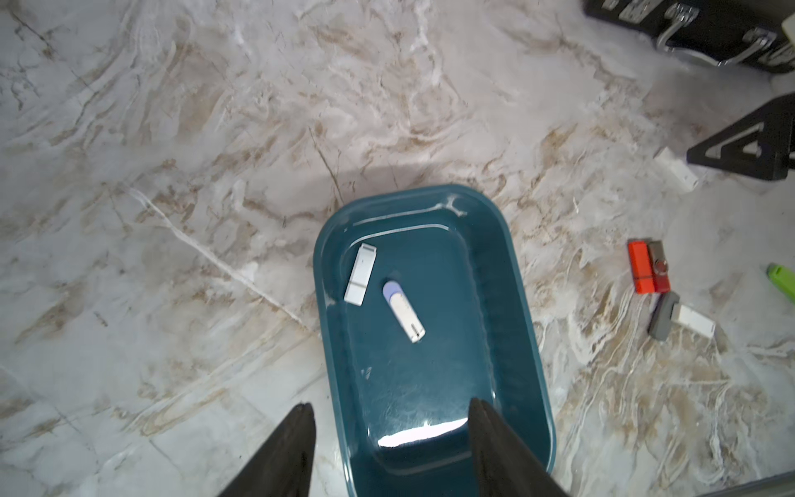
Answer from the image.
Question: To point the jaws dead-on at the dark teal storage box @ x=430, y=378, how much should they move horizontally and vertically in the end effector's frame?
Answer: right: 3.5 cm, down: 13.6 cm

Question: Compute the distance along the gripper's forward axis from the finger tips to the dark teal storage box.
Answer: 13.0 cm

